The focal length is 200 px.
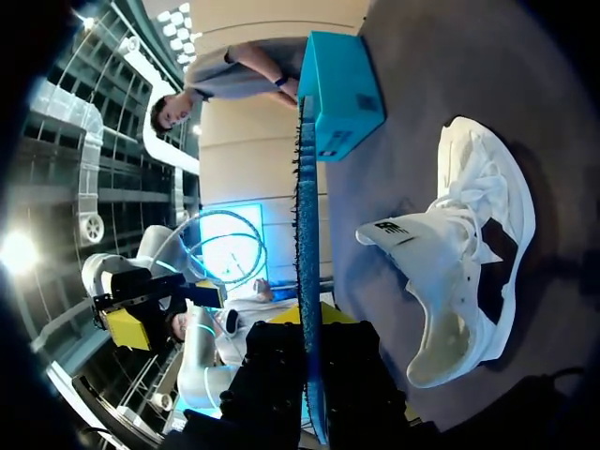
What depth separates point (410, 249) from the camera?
0.356 ft

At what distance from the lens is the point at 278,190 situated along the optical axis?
6.468ft

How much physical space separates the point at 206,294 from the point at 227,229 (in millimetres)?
1760

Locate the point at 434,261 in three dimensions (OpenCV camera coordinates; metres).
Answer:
(0.077, 0.020, 0.108)

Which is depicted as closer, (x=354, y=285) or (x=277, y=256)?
(x=354, y=285)

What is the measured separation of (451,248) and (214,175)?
2.14 m

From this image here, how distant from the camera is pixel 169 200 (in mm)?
4640

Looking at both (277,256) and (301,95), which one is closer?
(301,95)

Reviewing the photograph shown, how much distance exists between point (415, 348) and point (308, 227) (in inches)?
15.45

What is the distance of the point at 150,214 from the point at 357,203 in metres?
5.78

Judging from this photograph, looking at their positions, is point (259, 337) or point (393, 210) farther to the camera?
point (393, 210)

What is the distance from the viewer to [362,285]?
0.60 metres

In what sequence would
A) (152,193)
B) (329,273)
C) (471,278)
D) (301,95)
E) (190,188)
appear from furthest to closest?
1. (190,188)
2. (152,193)
3. (329,273)
4. (301,95)
5. (471,278)

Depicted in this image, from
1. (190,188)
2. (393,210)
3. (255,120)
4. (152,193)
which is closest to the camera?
(393,210)

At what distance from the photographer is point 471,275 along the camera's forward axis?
113 millimetres

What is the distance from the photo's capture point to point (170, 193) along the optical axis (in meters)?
4.66

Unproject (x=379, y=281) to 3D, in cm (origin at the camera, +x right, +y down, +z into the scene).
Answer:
(17.1, 13.3, 48.1)

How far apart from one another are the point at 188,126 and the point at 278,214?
5.08 m

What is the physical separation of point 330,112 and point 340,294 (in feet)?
2.47

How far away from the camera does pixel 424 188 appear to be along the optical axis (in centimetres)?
28.6

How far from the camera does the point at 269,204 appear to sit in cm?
196.6

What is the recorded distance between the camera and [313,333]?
0.247 ft

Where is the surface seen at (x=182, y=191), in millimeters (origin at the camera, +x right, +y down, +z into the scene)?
(-3870, -1144, 4841)
